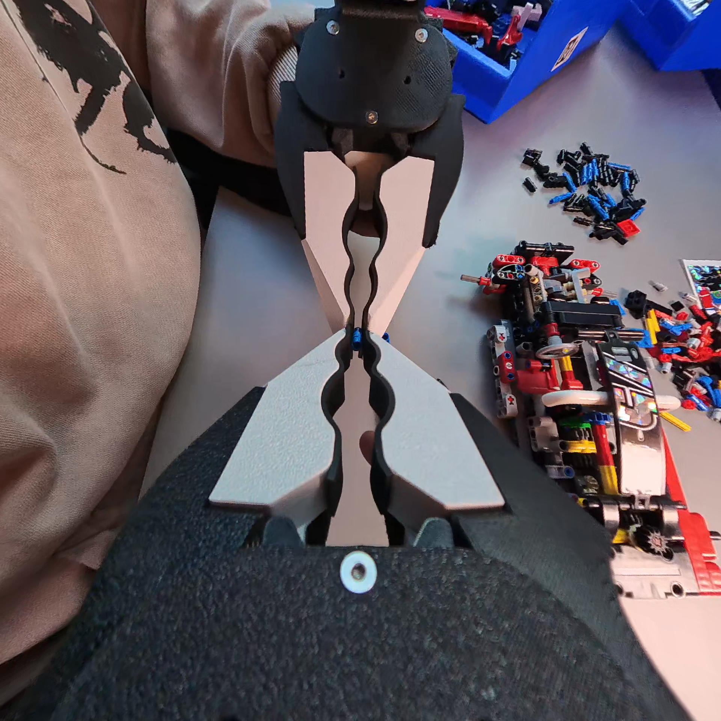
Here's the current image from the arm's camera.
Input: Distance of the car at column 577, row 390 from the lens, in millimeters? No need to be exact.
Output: 173
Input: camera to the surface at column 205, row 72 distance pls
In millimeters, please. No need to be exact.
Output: 232
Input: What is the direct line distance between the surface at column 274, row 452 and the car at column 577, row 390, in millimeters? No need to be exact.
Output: 176
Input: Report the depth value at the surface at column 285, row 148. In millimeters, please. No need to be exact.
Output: 145
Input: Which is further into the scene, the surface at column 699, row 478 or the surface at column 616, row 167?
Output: surface at column 616, row 167
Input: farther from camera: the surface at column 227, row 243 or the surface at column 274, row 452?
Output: surface at column 227, row 243
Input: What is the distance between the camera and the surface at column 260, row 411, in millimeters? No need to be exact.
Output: 87
